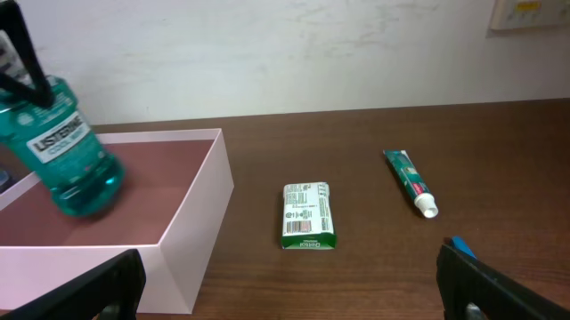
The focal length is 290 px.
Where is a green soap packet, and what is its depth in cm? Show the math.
Position in the image: (307, 234)
Endpoints: (283, 216), (330, 216)
Size in pixels = 330 - 283 = 47 px
Real size: about 5.1 cm
Depth = focal length * real size / size in pixels = 290 * 5.1 / 47 = 31.5 cm
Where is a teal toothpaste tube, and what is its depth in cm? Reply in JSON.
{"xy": [398, 159], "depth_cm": 41.1}
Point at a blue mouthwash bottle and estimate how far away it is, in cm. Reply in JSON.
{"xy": [46, 133], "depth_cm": 26.3}
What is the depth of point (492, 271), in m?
0.072
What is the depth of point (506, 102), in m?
0.579
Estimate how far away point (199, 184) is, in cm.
28.8
